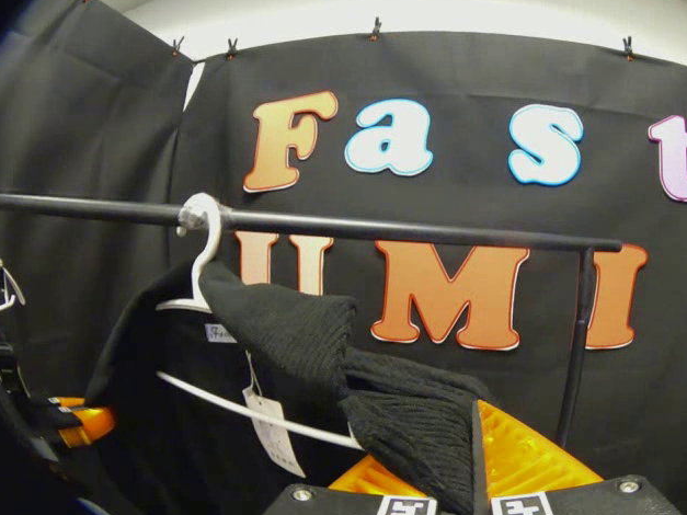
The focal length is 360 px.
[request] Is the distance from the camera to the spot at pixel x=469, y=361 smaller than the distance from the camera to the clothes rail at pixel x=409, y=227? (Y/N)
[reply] N
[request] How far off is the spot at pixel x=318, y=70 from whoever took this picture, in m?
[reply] 1.076 meters
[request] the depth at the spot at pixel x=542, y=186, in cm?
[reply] 78.0 centimeters
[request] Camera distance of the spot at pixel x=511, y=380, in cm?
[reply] 76.4 centimeters
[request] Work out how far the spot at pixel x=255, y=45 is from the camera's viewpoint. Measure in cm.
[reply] 121.0 centimeters
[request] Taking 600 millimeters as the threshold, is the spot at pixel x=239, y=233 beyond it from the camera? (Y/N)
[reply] Y
